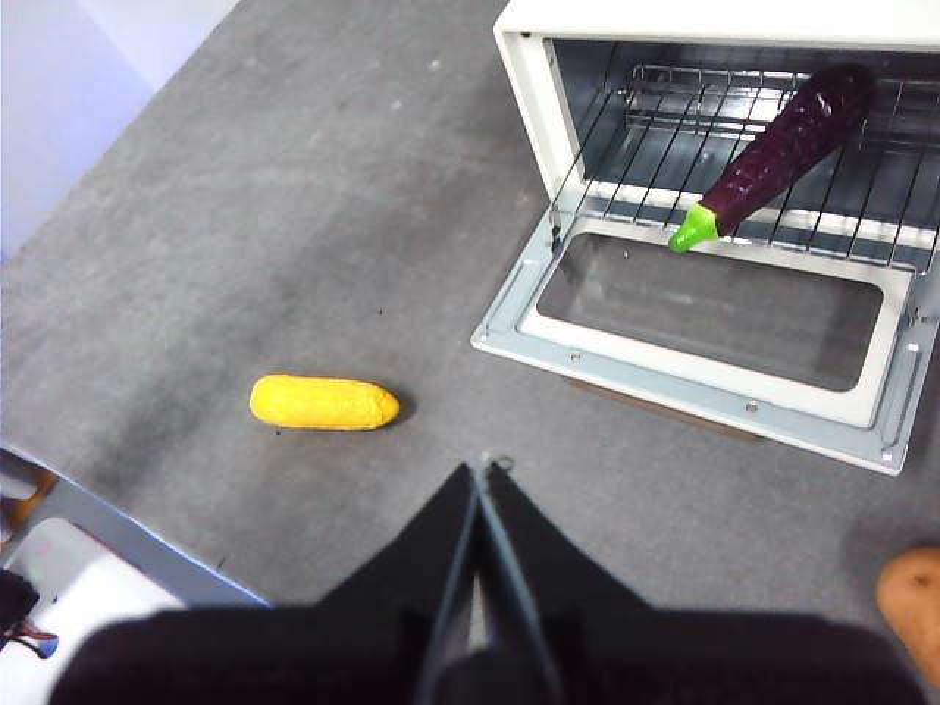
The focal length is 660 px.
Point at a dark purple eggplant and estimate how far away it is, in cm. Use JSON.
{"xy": [785, 152], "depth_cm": 41.4}
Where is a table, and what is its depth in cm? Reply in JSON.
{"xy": [265, 222], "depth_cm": 71.8}
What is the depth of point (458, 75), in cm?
74.5
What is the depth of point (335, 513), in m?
0.517
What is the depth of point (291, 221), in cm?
70.6
